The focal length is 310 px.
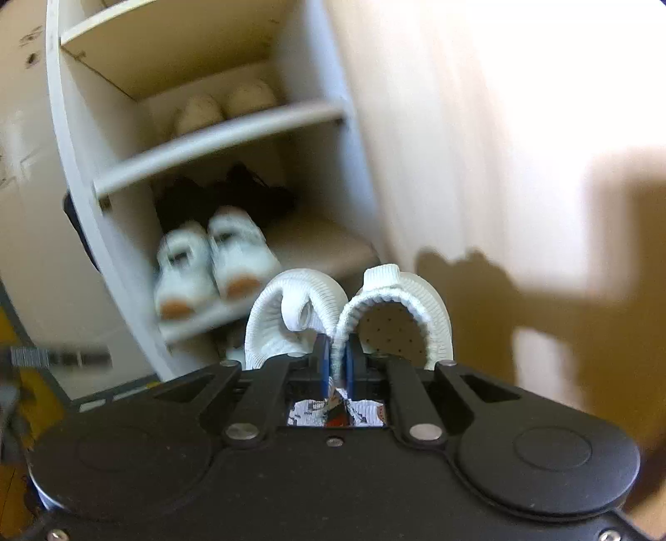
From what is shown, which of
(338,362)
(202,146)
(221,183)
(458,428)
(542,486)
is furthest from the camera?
(221,183)

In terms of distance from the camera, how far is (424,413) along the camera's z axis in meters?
0.064

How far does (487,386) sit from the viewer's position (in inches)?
3.00

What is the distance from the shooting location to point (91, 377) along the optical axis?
2.982 ft

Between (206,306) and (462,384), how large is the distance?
323 mm

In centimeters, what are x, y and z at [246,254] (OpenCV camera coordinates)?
(-11.9, -2.4, 38.4)

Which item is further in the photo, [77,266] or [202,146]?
[77,266]

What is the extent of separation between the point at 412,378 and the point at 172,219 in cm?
57.5

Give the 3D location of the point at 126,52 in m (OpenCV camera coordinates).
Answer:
(-0.249, -0.259, 0.225)

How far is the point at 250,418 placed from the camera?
0.199ft

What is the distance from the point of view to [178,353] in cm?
37.2

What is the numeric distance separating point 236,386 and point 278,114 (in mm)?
274

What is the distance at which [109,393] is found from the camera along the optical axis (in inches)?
36.99

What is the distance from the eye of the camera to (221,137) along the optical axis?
0.269 metres

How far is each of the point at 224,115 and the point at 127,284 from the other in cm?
30.2

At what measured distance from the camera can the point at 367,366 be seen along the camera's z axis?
3.95 inches

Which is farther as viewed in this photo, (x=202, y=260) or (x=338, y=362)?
(x=202, y=260)

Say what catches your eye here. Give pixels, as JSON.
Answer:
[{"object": "open shoe cabinet", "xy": [75, 175]}]
